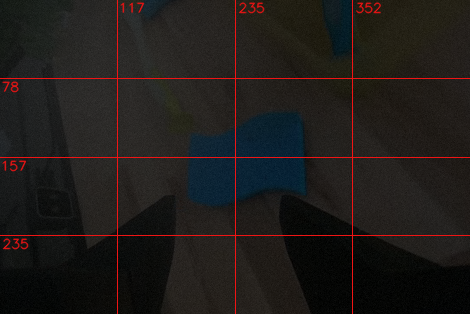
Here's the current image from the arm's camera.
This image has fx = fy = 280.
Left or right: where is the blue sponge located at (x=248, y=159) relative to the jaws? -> right
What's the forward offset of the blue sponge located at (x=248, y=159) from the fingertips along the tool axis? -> about 13.3 cm
